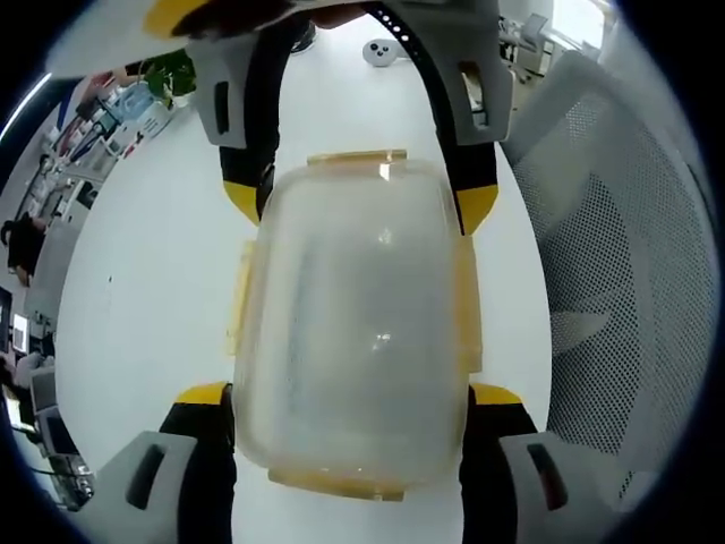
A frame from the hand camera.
The spot at (372, 68) lies at roughly 32.8cm from the camera.
Depth-wise, of the spot at (359, 92) and the spot at (189, 394), the nearer is the spot at (189, 394).
Between the spot at (299, 85) and the spot at (160, 280), the nearer to the camera turns out to be the spot at (160, 280).
Seen from the camera, the spot at (332, 108) lies at a depth of 28.1cm.
From where the picture was taken, the spot at (537, 160) is about 19.1cm away.
The straight-line distance between the spot at (299, 85) and the spot at (332, 108) is 14.6cm.
distance from the spot at (537, 160) to the spot at (359, 92) is roughly 27.0cm
